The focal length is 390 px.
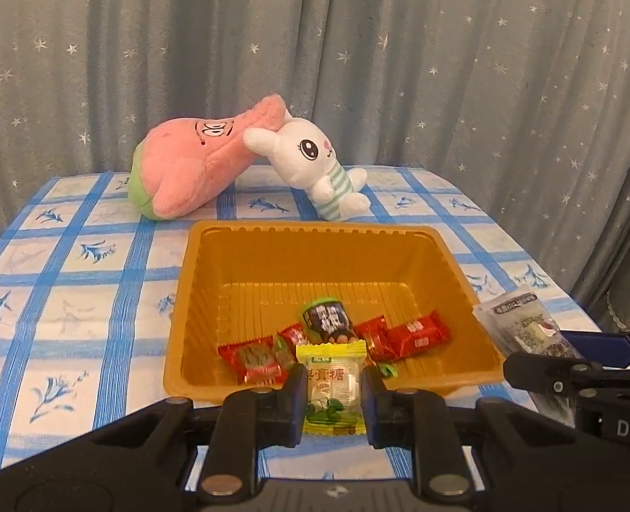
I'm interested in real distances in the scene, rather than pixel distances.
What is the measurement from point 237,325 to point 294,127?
0.270 metres

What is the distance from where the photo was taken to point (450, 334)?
0.355m

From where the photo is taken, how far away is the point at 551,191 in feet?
3.270

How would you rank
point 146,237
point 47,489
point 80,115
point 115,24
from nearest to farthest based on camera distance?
point 47,489
point 146,237
point 115,24
point 80,115

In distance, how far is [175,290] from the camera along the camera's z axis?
0.402 meters

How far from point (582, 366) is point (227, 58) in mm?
701

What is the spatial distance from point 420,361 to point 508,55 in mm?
723

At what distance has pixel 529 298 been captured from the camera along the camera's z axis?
0.630ft

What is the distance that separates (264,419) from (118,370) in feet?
0.913

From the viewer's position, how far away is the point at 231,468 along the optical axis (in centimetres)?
6.3

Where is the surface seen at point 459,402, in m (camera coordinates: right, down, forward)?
(0.131, 0.133, 0.320)

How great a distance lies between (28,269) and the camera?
1.297ft

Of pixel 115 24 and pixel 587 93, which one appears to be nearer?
pixel 115 24

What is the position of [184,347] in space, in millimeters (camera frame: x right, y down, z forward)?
(-96, 65, 266)

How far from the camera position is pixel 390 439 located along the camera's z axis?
92 millimetres

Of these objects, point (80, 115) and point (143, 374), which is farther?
point (80, 115)

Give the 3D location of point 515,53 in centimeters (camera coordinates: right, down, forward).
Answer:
(43.5, -45.7, 69.4)

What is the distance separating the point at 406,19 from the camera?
65.9cm

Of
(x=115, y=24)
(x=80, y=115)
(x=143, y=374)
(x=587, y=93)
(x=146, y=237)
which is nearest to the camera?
(x=143, y=374)

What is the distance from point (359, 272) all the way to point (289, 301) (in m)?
0.086

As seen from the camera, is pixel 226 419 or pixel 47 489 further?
pixel 226 419

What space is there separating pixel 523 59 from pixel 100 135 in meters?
0.896

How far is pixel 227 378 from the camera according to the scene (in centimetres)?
31.6
